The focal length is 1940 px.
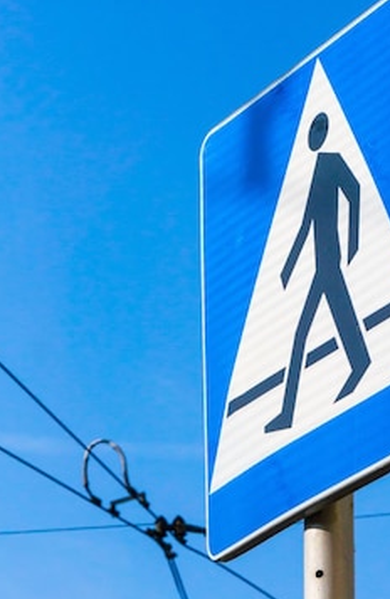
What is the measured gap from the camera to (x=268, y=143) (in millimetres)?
3756

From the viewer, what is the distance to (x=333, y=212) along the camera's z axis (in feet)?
11.4

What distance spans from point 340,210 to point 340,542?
59 cm

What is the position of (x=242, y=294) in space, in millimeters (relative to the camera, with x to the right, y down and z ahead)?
(92, -10, 3710)

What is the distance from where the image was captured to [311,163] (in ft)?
11.8

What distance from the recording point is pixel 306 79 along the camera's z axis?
12.2 ft

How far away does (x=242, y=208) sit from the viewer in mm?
3798

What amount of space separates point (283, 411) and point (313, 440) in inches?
5.3

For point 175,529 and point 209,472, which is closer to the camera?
point 209,472

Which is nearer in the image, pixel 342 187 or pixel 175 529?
pixel 342 187

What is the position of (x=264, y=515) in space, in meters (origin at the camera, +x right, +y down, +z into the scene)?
(0.13, 0.39, 3.49)

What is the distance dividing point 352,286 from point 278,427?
0.32 meters

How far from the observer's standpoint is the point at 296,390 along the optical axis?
3454mm

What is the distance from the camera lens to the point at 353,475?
10.7 feet

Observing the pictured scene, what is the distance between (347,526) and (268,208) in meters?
0.65

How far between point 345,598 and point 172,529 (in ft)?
61.4

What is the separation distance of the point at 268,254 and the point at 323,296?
0.86 ft

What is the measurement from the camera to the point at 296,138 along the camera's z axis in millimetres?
3660

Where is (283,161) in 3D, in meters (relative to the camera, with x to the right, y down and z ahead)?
(0.17, -0.26, 3.67)

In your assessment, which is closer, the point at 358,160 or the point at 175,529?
the point at 358,160

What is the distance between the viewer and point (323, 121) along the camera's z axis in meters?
3.62
